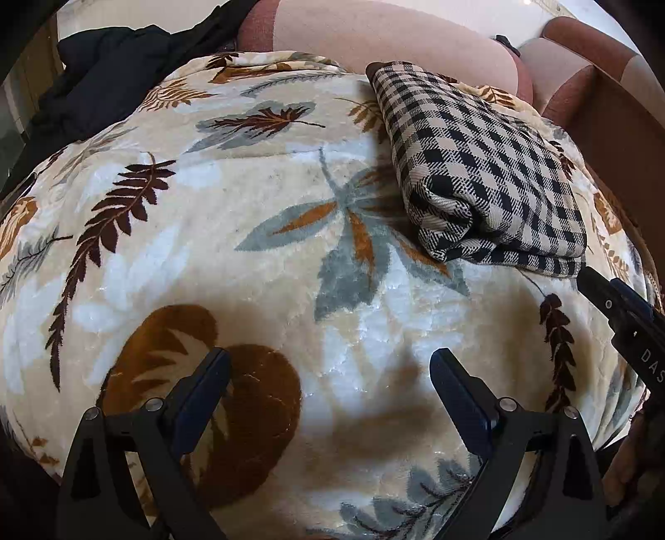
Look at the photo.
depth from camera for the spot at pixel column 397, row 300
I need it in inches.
5.8 inches
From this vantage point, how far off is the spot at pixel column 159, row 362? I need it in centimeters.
11.1 centimeters
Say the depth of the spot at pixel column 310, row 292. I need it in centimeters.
14.6 centimeters
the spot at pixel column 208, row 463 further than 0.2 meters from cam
Nope
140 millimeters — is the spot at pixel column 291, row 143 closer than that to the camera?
Nope
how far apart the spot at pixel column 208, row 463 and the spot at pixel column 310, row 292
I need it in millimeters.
110 millimeters
